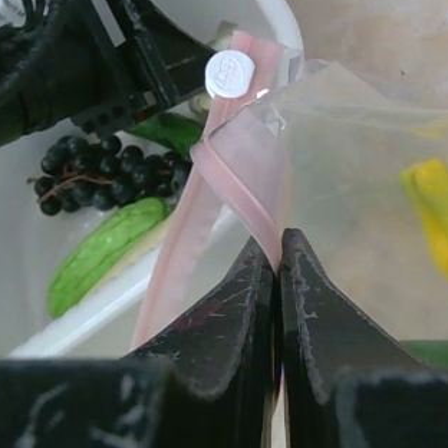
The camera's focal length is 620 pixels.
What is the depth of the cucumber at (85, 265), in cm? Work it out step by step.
Physical size ≈ 11.3 cm
Opposite edges: (47, 303), (156, 198)
Size in the image = √((156 - 47)² + (303 - 198)²) = 151 px
Distance = focal length × physical size / size in the image = 620 × 11.3 / 151 = 46.4 cm
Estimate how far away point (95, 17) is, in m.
0.368
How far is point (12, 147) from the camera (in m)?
0.527
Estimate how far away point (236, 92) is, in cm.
19.4
